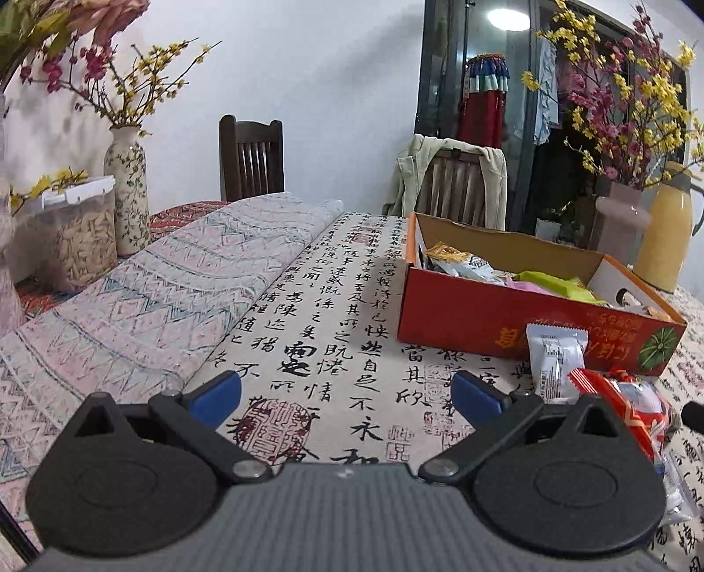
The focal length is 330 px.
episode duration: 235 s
Next: the floral vase at (128, 198) or the spot at (75, 233), which is closer to the camera?
Answer: The spot at (75, 233).
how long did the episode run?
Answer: 235 s
Could you estimate how far the small silver-white packet at (557, 357) is from the camera (millimetres)?
Answer: About 217 mm.
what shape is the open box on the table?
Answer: rectangular
Along the viewing direction, how far away is the folded patterned cloth at (154, 299) (millimetres)?
Answer: About 296 mm.
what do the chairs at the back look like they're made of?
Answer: dark wood
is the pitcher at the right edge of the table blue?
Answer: No, the pitcher is yellow.
